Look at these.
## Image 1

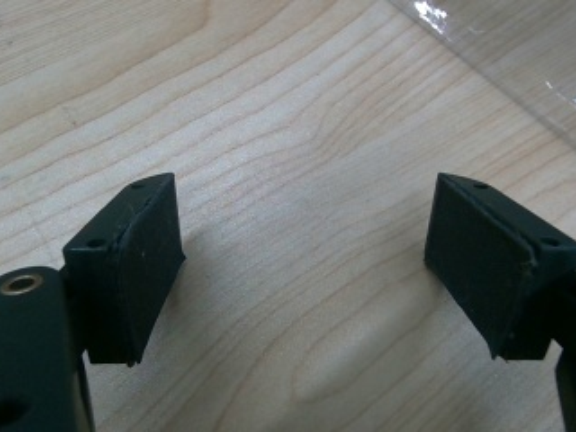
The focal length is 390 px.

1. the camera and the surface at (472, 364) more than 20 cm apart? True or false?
false
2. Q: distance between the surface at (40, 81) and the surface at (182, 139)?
approx 5.4 cm
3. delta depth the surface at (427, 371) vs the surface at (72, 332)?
About 3.4 cm further away.
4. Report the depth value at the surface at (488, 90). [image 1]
The surface at (488, 90) sits about 13.1 cm away.
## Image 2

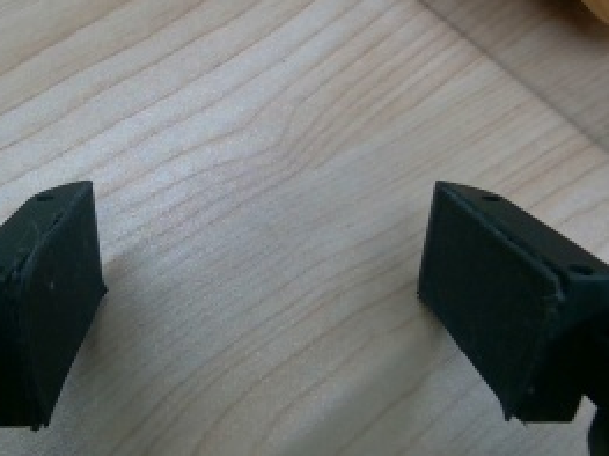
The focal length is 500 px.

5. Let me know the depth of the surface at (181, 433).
I'd estimate 8.8 cm.
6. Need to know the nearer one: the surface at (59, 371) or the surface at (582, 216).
It looks like the surface at (59, 371) is nearer.
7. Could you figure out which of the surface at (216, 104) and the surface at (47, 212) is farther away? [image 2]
The surface at (216, 104) is further away.
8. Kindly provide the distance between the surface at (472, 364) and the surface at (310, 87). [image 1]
Around 9.3 cm.
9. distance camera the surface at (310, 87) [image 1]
The depth is 12.9 cm.
